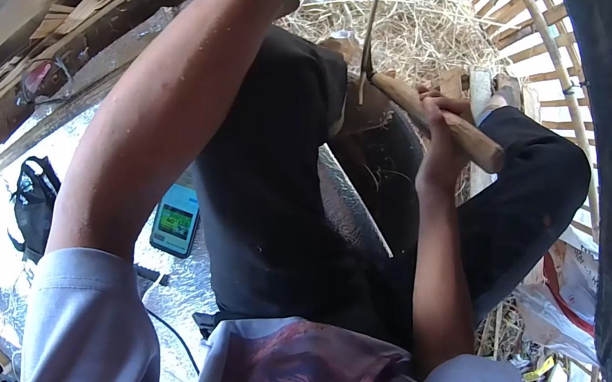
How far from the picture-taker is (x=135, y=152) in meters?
0.17

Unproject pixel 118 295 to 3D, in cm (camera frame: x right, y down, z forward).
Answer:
(-10.7, 6.4, 16.8)

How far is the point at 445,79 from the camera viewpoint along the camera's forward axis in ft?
2.82

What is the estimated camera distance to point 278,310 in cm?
38.6

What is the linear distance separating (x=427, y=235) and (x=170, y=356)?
568 millimetres

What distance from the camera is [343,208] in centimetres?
56.2

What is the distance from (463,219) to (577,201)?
7.01 inches

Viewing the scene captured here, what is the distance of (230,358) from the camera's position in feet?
0.96

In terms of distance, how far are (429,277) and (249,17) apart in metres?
0.35

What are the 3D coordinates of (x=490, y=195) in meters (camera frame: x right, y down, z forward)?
(0.267, 0.013, 0.437)

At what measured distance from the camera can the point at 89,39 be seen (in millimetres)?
540

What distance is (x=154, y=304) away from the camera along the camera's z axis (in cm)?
57.9

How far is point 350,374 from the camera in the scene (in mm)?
309

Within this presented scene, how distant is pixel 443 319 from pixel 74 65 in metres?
0.79

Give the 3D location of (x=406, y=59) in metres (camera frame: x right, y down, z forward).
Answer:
(0.333, -0.421, 1.006)

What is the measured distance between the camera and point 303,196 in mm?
265
